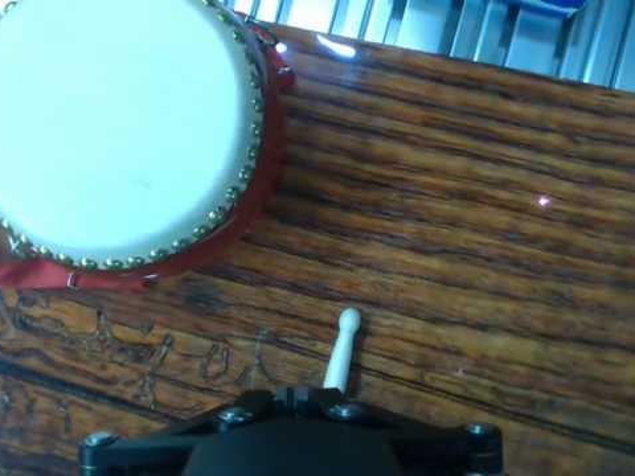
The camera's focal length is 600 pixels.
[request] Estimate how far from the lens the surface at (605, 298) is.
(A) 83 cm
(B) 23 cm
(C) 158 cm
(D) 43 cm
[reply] D
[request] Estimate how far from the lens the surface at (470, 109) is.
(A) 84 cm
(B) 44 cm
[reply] B
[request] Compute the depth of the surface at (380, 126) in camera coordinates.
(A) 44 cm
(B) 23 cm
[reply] A
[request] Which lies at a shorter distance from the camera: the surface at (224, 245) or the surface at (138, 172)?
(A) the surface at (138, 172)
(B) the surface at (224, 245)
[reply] A
